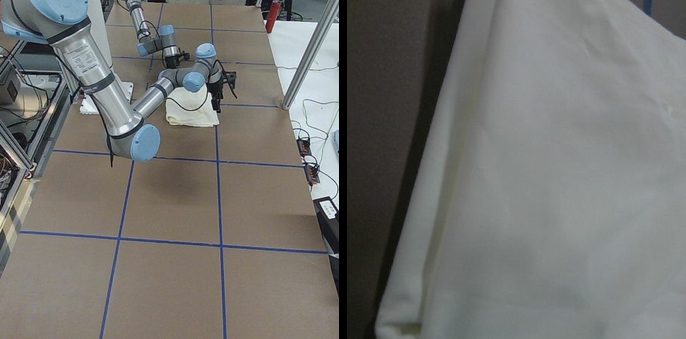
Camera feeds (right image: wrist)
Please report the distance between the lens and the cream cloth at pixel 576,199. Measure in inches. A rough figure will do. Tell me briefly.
The cream cloth at pixel 576,199 appears at a camera distance of 7 in.
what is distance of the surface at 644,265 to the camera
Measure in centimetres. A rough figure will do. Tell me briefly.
The surface at 644,265 sits 21 cm from the camera.
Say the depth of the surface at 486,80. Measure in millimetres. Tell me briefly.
From where the picture was taken, the surface at 486,80 is about 157 mm away.
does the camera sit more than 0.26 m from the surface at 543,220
No
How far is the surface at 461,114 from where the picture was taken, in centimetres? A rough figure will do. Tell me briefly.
The camera sees the surface at 461,114 at a depth of 15 cm.
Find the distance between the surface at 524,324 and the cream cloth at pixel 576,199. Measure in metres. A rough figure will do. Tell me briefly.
distance from the surface at 524,324 to the cream cloth at pixel 576,199 is roughly 0.06 m
